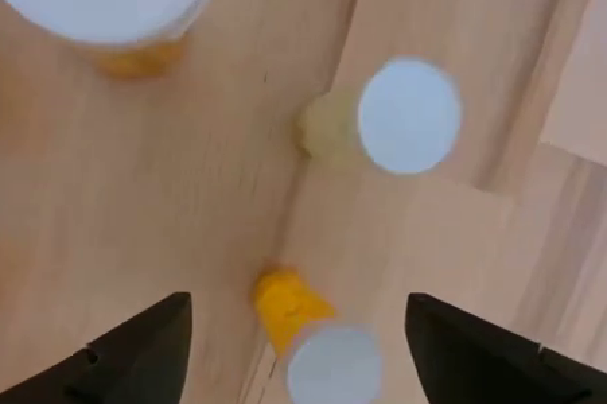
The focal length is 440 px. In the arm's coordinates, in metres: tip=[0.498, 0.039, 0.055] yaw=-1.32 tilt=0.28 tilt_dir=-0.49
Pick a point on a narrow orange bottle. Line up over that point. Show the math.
Narrow orange bottle: pixel (310, 345)
Where the gripper would land: (262, 261)
Offset right in the image ≈ 0.001 m
Offset up in the image ≈ -0.008 m
Image right, in the arm's axes = (cos(yaw), sin(yaw)) = (cos(-1.32), sin(-1.32)) = (0.248, -0.969)
Image up, in the arm's axes = (-sin(yaw), cos(yaw)) = (0.969, 0.248)
Move = offset right × image right + offset up × image up = 0.001 × (0.248, -0.969) + (-0.008) × (0.969, 0.248) = (-0.008, -0.003) m
Goal = tip + move = (0.498, 0.039) + (-0.008, -0.003) = (0.490, 0.036) m
Distance to move = √((-0.008)² + (-0.003)²) = 0.009 m
Lined up before moving (within 0.02 m)? 0.009 < 0.02, so yes
